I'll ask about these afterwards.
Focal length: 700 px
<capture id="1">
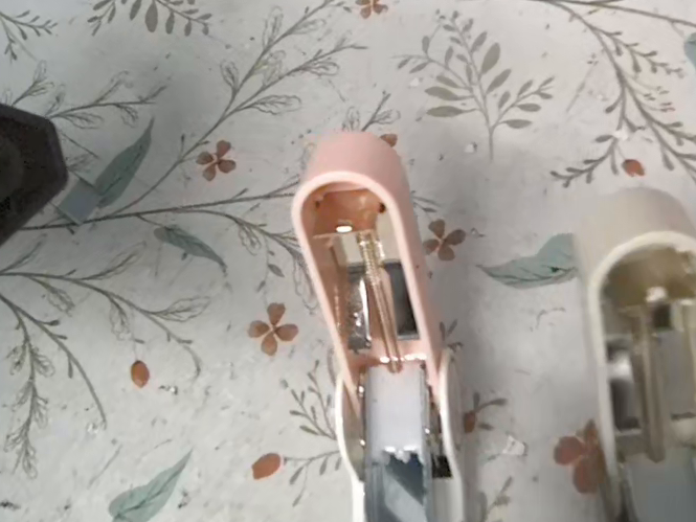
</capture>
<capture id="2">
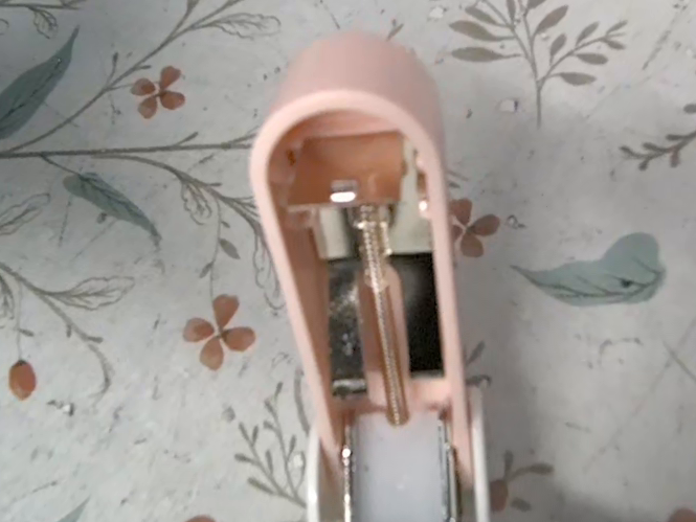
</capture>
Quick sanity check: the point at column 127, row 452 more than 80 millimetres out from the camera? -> Yes
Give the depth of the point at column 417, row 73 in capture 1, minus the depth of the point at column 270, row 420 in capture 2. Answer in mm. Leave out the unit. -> 91
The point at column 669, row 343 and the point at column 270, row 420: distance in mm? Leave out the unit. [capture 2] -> 77
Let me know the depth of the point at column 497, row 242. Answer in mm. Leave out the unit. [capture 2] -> 143
